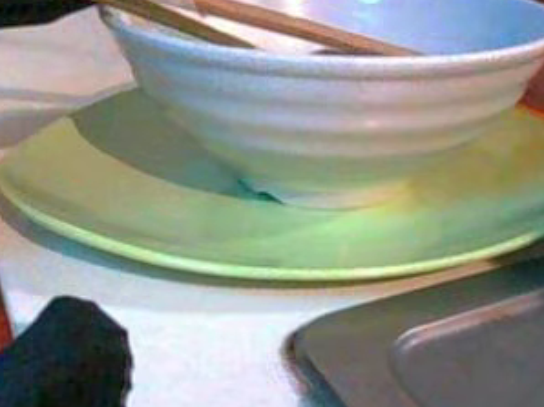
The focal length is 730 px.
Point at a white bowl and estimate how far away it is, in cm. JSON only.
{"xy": [314, 130], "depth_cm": 21.0}
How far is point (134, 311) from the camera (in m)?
0.213
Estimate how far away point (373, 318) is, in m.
0.210
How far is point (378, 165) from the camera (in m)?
0.228
